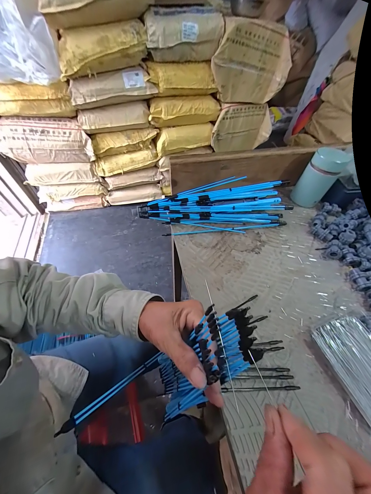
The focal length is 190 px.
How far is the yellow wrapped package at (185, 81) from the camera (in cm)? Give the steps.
Endpoints: (148, 78), (214, 78)
Actual size: about 36.6 cm
Apparent size = 214 - 148 = 66 px
Depth = focal length * actual size / apparent size = 190 * 36.6 / 66 = 105.4 cm
